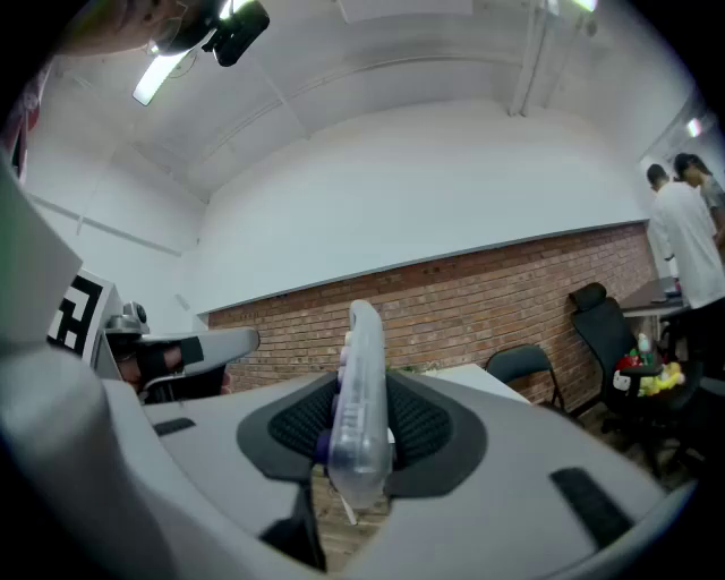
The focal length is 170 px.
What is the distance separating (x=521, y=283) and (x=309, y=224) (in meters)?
1.491

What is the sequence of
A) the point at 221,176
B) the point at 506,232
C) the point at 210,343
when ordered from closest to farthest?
the point at 210,343
the point at 506,232
the point at 221,176

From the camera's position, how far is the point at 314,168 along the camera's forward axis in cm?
126.6

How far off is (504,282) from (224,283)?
220.4cm

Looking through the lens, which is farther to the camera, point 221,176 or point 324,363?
point 221,176

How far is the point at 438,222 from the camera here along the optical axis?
0.933 m

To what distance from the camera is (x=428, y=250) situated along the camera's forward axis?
922mm

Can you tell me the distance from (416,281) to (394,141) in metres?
1.152

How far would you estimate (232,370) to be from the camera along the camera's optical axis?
4.373 feet

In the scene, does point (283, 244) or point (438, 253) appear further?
point (283, 244)

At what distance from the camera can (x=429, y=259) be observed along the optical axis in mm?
950

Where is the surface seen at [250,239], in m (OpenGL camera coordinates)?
(-0.975, 0.422, -1.307)

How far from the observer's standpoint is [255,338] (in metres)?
0.143

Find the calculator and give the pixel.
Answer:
(360, 397)

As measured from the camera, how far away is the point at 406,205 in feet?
3.286

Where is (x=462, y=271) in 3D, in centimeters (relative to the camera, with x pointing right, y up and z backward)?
(62.7, 10.5, -98.3)

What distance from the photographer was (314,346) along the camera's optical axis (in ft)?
3.784

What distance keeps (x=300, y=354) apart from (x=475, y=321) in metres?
1.196
